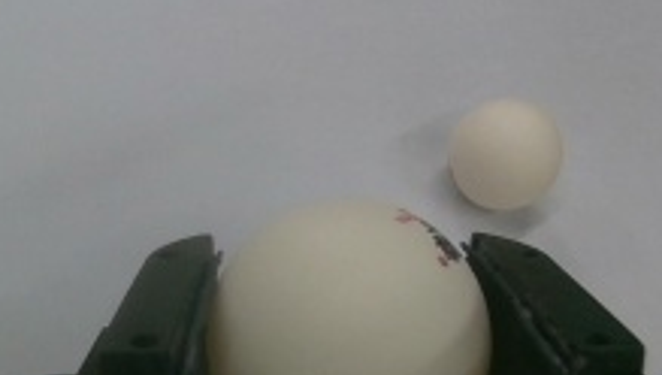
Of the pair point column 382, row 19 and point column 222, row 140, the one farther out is point column 382, row 19.
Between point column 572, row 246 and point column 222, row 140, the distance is 135mm.
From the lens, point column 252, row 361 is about 81mm away.
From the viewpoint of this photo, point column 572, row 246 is 250mm away.
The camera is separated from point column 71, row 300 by 184mm.
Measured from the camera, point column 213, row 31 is 277mm away.
